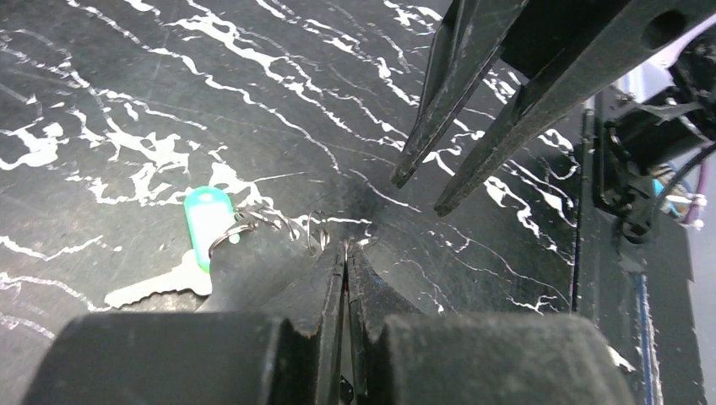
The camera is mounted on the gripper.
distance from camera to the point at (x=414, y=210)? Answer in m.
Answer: 0.240 m.
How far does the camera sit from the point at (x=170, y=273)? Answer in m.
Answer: 0.168 m.
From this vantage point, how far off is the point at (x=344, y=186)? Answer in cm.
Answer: 22.7 cm.
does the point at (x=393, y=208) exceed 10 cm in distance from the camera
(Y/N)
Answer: Y.
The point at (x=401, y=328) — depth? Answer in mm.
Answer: 32 mm.
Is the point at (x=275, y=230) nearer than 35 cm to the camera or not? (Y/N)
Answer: Y.
